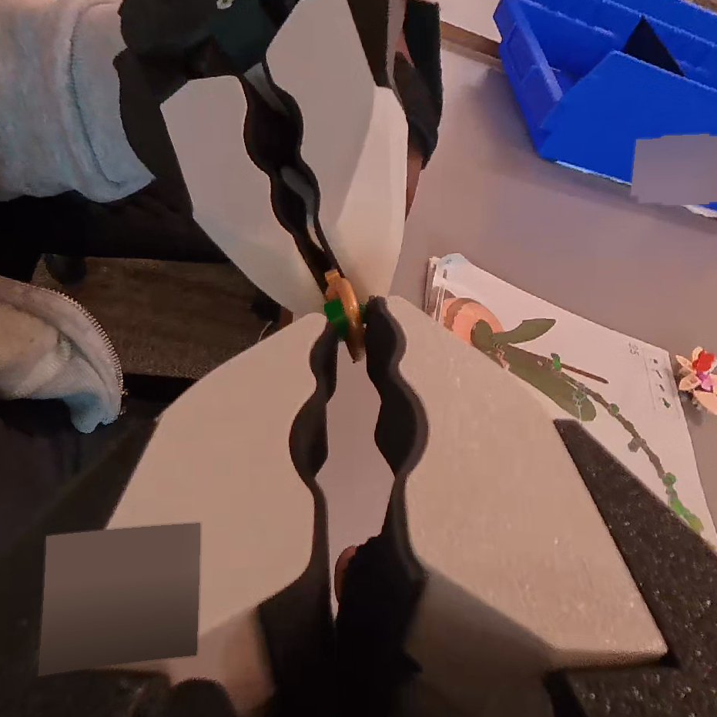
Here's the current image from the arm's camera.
Can you estimate how far the surface at column 531, row 610 is from the surface at column 715, row 561, in centimeters?
=> 2.4 cm.
How much depth separates the surface at column 531, row 610 from the surface at column 327, row 654, in centimeters?
=> 15.6 cm.
Of the surface at column 343, row 349 and the surface at column 715, row 561, which sits deeper in the scene?
=> The surface at column 343, row 349.
What distance separates the surface at column 28, row 54 from the camera, in centimeters?
=> 29.3 cm.
I want to know how far the surface at column 308, row 554 is from the camera. Answer in centimeters.
=> 7.3 cm.
